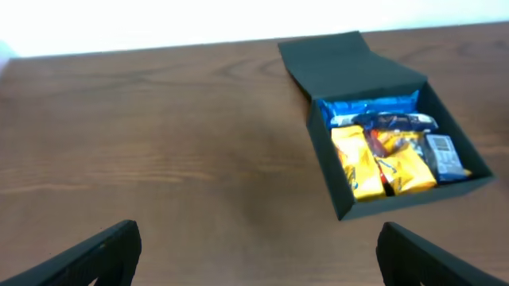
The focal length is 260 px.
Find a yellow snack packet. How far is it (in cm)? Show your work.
Position in the image: (361, 169)
Edges: (344, 127), (373, 199)
Size in pixels = √((373 − 344)² + (199 − 127)²) = 78 px
Actual size ≈ 10.7 cm
Distance = focal length × actual size / size in pixels = 260 × 10.7 / 78 = 35.7 cm
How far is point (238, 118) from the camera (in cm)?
49.9
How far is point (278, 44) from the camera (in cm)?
59.6
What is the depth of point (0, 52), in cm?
60.1
